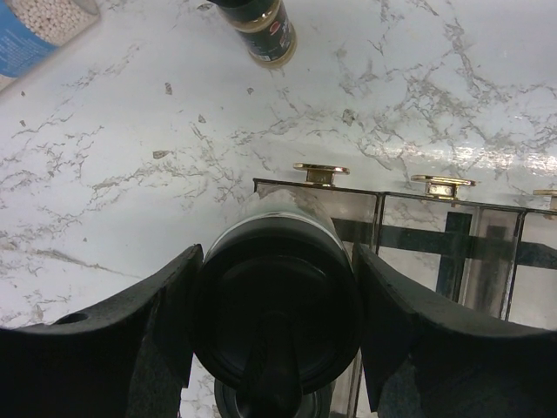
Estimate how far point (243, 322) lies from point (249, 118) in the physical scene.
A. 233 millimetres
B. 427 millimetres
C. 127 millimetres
A.

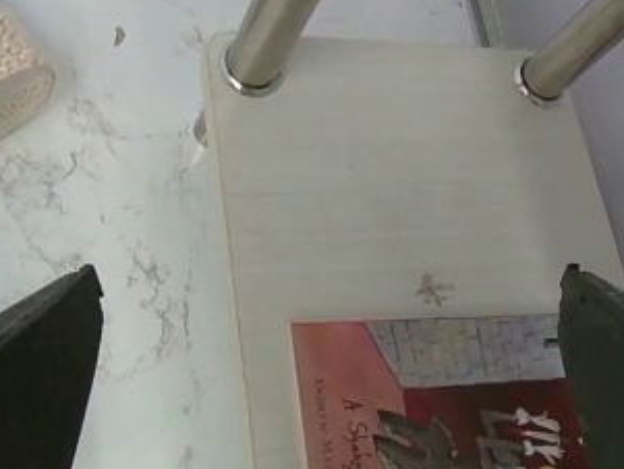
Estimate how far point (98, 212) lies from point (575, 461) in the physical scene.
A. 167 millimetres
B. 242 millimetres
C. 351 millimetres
B.

